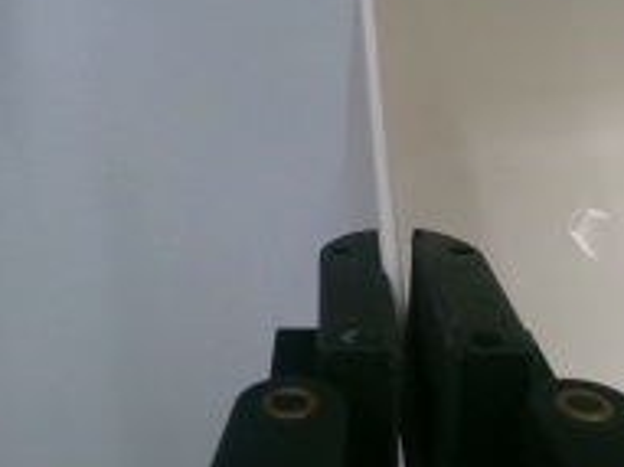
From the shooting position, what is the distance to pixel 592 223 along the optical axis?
9.41 inches

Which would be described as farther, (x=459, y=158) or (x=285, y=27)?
(x=285, y=27)

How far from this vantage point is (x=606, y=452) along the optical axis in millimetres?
61

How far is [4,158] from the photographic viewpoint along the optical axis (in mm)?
251

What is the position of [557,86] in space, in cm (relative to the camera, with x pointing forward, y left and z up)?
(22.3, -7.8, 4.7)

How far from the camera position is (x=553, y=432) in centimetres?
6.4

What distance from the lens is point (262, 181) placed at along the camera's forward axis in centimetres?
25.1

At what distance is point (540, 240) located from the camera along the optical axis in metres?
0.239

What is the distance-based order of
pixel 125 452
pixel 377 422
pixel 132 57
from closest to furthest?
pixel 377 422 < pixel 125 452 < pixel 132 57

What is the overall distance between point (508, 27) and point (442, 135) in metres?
0.050

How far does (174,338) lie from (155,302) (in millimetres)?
14

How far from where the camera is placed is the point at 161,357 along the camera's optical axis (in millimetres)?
232

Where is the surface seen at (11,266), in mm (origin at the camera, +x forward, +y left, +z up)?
(240, 101, -11)

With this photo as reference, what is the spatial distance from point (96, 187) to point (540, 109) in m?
0.154

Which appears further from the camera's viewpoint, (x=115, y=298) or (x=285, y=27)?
(x=285, y=27)

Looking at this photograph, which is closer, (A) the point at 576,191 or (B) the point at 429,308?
(B) the point at 429,308

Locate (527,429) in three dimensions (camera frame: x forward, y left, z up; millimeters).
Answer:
(67, -21, -19)

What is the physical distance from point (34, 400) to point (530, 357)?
195mm

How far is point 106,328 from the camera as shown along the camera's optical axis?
0.235 meters

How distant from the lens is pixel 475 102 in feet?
0.745

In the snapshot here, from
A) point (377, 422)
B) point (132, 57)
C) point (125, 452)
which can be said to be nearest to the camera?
point (377, 422)

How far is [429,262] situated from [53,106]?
0.203m
